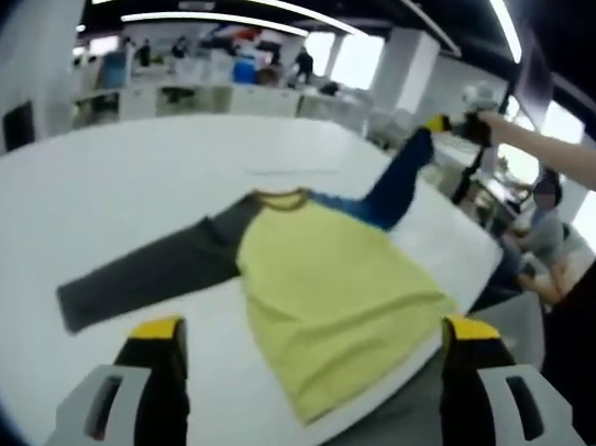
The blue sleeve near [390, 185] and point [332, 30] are 634.1 centimeters apart.
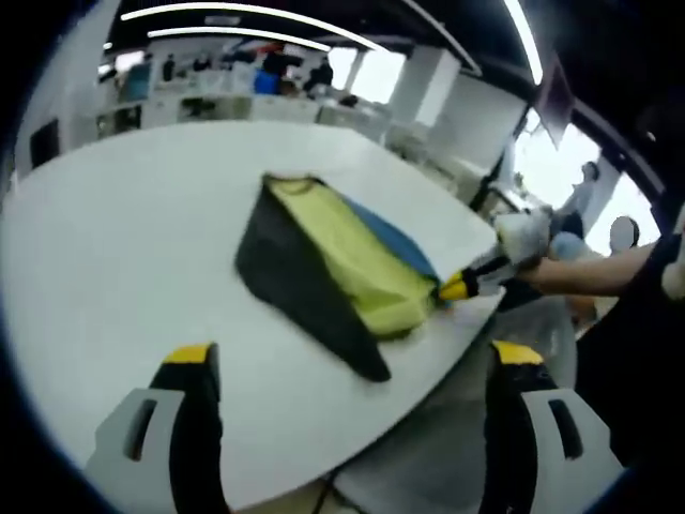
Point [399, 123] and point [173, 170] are 350.8 centimeters apart.
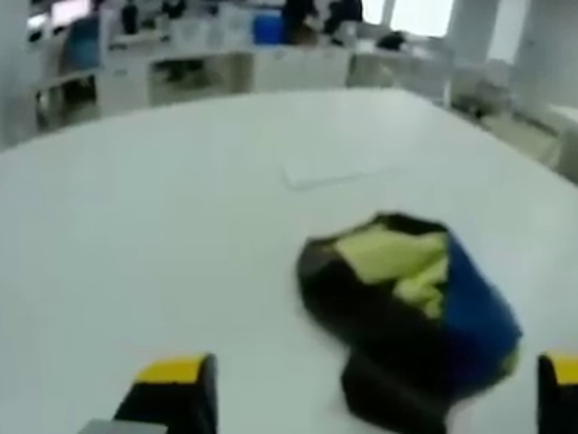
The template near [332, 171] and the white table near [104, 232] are 42.6 centimeters apart.
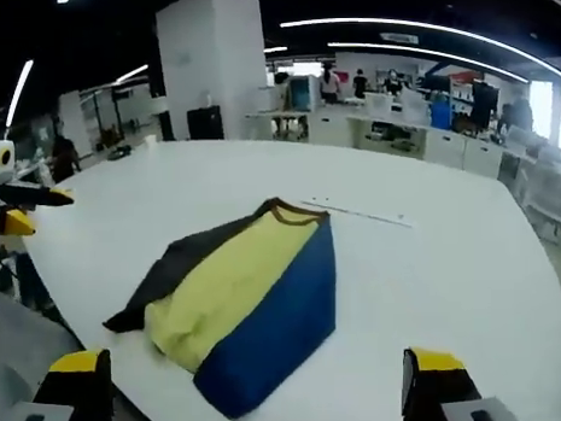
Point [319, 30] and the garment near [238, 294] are 668.7 centimeters apart.
